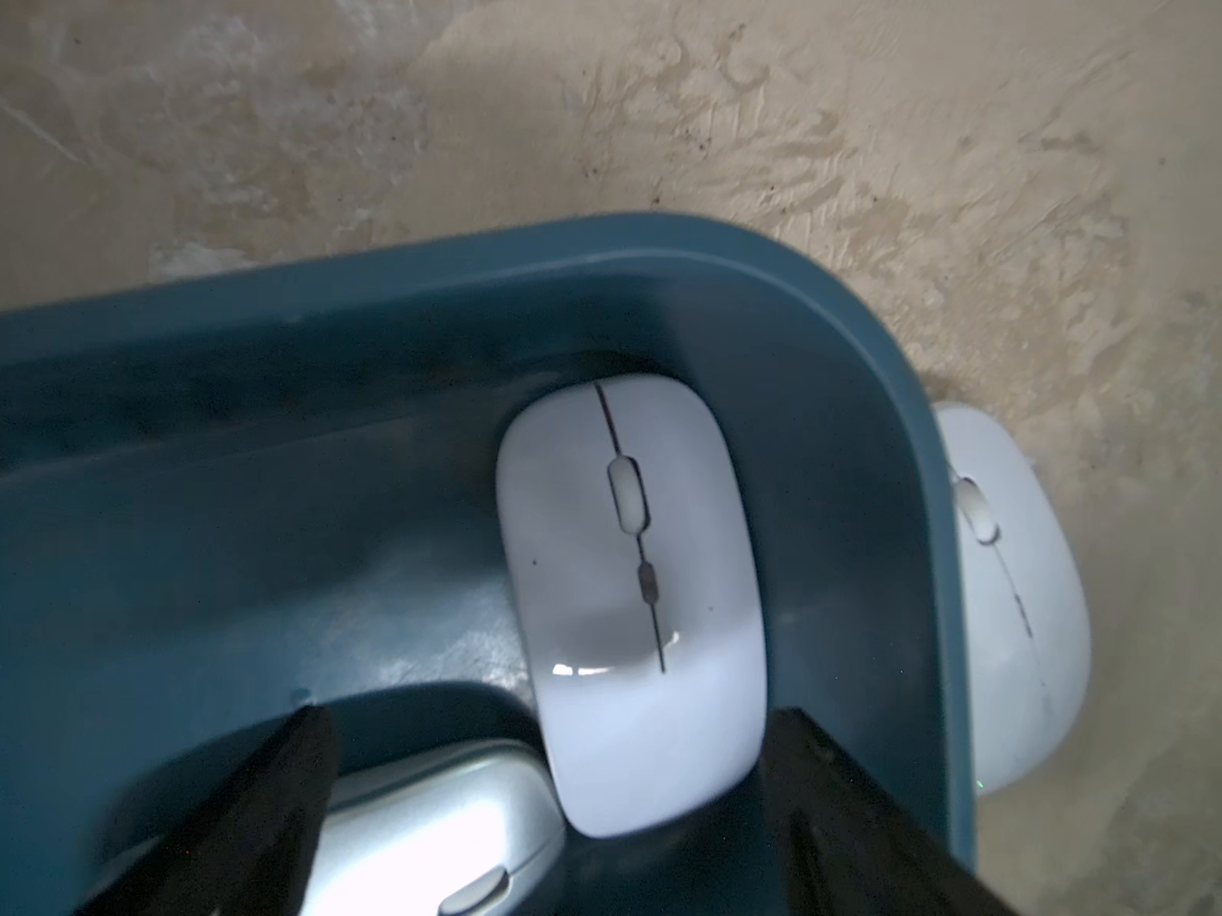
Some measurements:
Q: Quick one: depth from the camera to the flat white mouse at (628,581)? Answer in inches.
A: 4.4
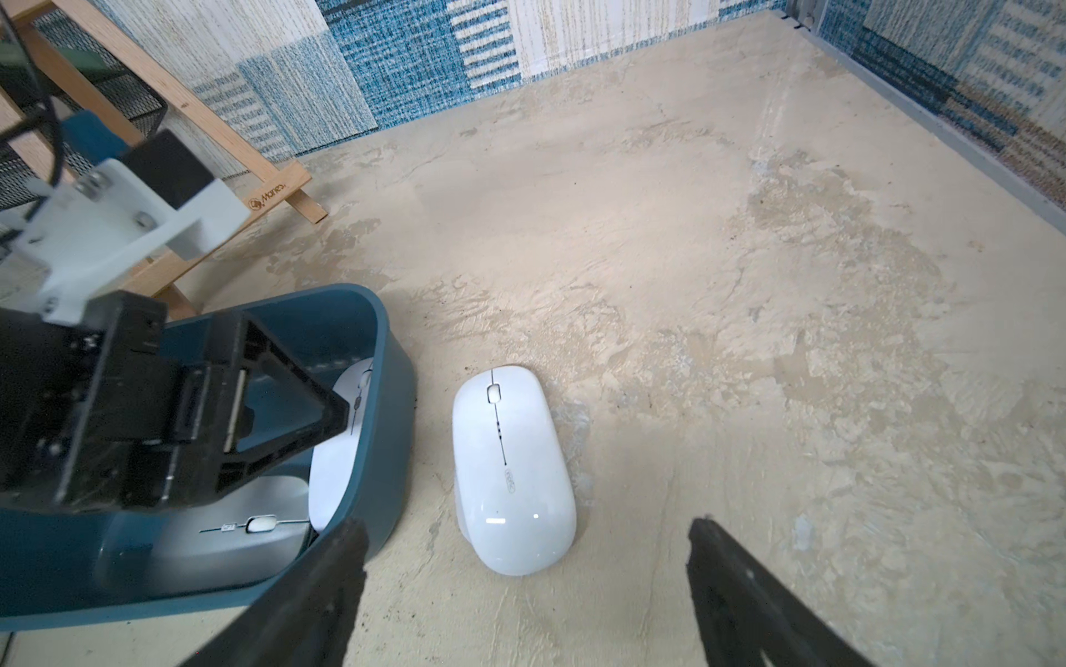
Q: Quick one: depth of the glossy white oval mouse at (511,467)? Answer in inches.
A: 7.6
